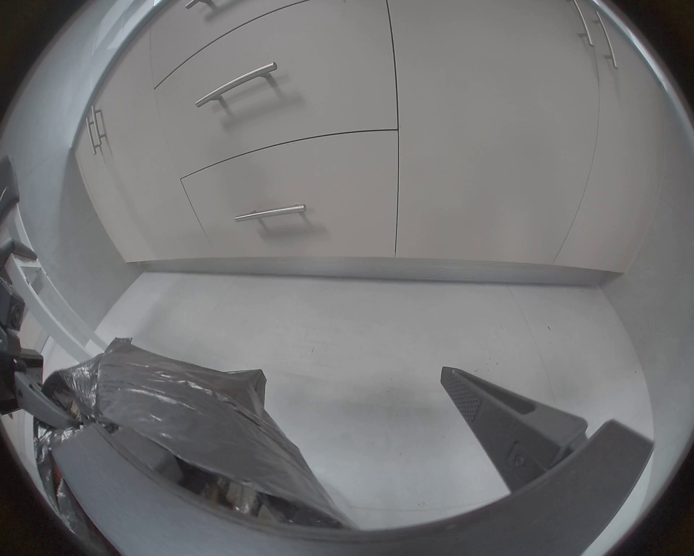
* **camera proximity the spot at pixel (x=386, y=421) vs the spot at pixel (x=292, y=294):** the spot at pixel (x=386, y=421)
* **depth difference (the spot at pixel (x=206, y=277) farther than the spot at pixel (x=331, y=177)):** 0.293 m
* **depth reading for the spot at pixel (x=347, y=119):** 0.209 m
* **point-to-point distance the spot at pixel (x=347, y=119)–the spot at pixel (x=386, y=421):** 0.434 m
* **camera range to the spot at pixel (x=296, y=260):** 0.469 m
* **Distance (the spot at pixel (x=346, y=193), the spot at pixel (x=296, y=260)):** 0.245 m
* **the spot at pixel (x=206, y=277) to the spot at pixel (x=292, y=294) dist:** 0.372 m
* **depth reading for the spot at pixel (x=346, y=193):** 0.282 m
